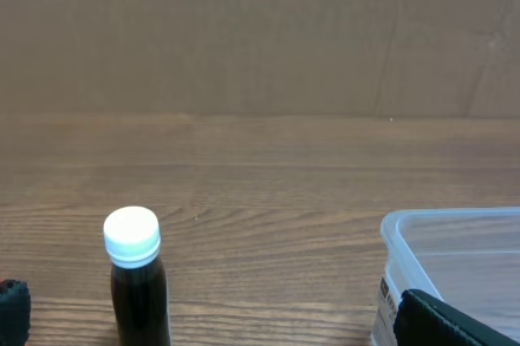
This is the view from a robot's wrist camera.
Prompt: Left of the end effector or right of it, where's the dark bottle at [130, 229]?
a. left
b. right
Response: a.

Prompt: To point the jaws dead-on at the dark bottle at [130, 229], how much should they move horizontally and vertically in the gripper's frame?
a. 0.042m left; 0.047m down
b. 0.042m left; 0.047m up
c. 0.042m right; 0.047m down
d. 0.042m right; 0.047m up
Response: a.

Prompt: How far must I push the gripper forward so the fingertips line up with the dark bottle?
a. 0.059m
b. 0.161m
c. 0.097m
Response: c.

